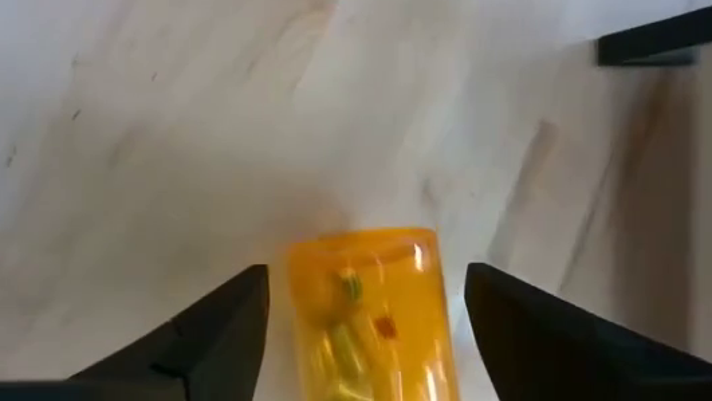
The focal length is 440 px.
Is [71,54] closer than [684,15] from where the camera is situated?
Yes

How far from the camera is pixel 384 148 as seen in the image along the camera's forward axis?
133 mm

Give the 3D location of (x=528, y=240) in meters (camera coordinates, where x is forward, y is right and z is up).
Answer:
(0.166, 0.065, -0.015)

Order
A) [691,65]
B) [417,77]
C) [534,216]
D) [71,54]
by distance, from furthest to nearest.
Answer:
[691,65] → [534,216] → [417,77] → [71,54]

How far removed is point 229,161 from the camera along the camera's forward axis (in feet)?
0.365

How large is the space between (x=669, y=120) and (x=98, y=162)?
0.751 feet

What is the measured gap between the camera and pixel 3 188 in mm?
89

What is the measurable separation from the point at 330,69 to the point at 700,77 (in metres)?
0.123

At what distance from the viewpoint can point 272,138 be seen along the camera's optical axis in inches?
4.58

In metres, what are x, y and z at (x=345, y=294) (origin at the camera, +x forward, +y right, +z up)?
(0.103, -0.003, -0.022)

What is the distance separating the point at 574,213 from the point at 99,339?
17.0cm

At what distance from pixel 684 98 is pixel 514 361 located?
0.188m

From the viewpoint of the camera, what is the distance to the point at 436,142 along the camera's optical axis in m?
0.142

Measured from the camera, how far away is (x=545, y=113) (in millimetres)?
166

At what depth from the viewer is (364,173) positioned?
0.130m

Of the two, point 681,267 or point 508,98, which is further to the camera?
point 681,267

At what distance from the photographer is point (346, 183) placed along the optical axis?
12.8 centimetres
